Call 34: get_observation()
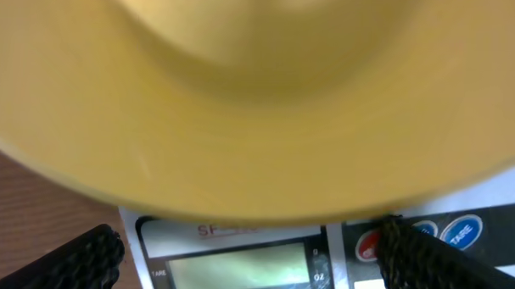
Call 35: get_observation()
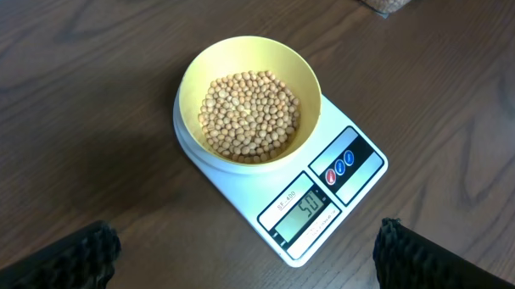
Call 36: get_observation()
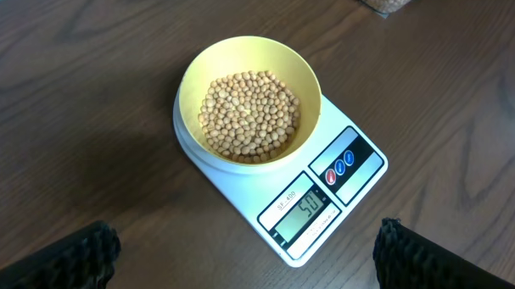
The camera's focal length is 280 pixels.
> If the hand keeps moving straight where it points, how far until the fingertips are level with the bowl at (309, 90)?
It's 17.7 cm.
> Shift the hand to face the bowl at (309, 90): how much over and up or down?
Approximately 5.6 cm right and 0.4 cm up.
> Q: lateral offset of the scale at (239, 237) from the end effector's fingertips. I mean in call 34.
0.3 cm left.
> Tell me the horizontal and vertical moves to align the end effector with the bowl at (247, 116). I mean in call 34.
The offset is 0.0 cm right and 4.9 cm up.
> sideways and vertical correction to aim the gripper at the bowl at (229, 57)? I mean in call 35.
The move is 1.9 cm left and 2.8 cm up.
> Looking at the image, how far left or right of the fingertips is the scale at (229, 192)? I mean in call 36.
Maybe 1.9 cm left.
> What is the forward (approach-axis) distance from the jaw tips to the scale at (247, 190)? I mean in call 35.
About 14.9 cm along the axis.
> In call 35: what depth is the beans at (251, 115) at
About 27.3 cm.
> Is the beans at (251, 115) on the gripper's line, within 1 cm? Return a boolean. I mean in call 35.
False
